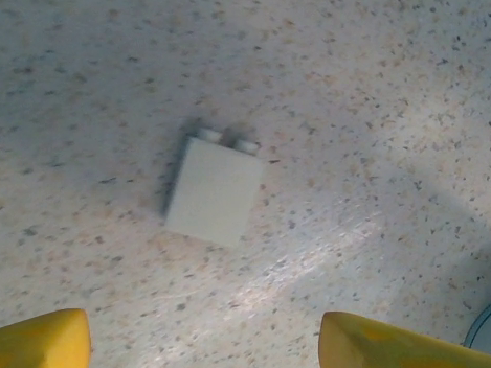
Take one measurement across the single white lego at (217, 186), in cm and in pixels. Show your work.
Physical size ~ 3.3 cm
Edges: (174, 175), (254, 197)
Size in the image = sqrt((254 - 174)**2 + (197 - 175)**2) = 83 px
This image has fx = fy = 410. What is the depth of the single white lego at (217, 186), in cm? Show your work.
Depth = focal length * physical size / size in the image = 410 * 3.3 / 83 = 16.3 cm
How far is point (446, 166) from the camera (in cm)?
18.6
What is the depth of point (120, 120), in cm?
16.9
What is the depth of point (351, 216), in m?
0.19
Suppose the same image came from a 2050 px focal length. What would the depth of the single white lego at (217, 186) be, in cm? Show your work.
Depth = focal length * physical size / size in the image = 2050 * 3.3 / 83 = 81.5 cm
